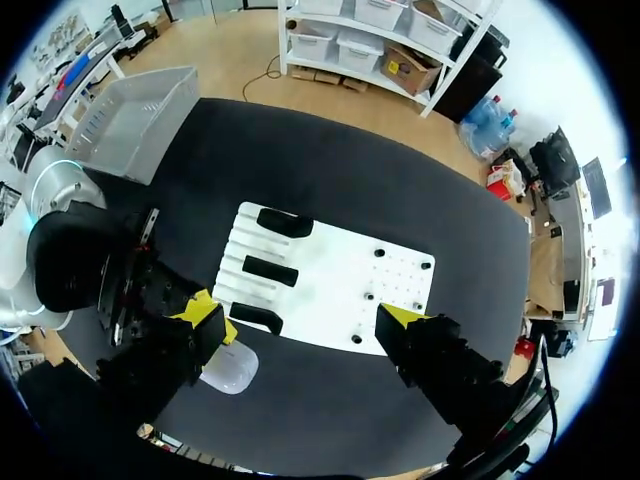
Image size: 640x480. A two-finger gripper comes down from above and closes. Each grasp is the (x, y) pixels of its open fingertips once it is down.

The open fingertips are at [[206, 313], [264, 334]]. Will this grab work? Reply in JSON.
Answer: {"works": false, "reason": "misses"}

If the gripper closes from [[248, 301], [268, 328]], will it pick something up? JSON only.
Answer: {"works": false, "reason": "finger_hits_object"}

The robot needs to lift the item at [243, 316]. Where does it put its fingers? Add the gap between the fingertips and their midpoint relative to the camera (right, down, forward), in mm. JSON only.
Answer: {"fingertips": [[254, 330], [262, 299]], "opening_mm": 42, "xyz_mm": [-61, 100, 242]}

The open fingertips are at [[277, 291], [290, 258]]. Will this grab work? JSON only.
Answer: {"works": true}

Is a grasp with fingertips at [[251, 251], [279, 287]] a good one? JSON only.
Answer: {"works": false, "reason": "finger_hits_object"}

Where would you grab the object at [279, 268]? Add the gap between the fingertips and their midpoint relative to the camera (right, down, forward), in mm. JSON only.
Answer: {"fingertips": [[266, 287], [276, 255]], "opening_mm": 42, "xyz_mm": [-44, 46, 255]}

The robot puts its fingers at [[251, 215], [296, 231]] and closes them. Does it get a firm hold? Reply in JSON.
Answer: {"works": false, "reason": "finger_hits_object"}

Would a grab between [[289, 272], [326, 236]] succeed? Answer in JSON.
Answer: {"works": false, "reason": "slips"}

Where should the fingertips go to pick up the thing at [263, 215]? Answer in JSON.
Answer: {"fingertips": [[279, 244], [290, 209]]}

